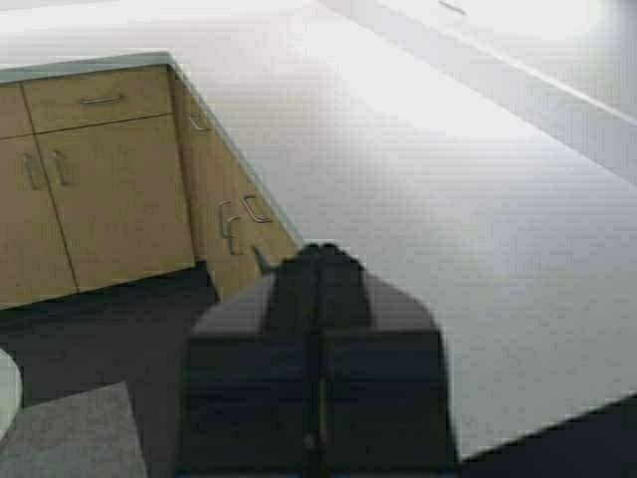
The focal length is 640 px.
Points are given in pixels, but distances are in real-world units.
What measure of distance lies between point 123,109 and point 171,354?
2.303ft

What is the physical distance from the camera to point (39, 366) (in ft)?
5.858

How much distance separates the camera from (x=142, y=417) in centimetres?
165.0

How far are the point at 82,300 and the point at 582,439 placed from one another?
1.725m

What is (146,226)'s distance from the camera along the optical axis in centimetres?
193.7

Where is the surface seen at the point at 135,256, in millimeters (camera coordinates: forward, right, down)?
(1965, -648, 102)

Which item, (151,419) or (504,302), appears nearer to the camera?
(504,302)

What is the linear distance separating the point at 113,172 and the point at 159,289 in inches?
17.88

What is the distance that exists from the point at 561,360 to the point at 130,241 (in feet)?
4.982

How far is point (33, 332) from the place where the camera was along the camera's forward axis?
6.265 feet

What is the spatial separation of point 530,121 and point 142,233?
47.75 inches

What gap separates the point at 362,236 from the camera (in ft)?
2.978

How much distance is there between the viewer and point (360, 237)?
0.905m

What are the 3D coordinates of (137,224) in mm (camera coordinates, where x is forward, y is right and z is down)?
(1919, -627, 4)

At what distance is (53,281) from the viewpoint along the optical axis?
6.174 ft

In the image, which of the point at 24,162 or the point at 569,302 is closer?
the point at 569,302

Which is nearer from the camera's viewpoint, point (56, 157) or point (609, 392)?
point (609, 392)

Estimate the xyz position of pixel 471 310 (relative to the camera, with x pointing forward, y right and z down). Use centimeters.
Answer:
(78.1, 15.2, 10.6)

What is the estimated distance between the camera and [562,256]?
0.888 metres

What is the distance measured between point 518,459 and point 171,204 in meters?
1.514

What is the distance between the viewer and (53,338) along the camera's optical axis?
74.52 inches
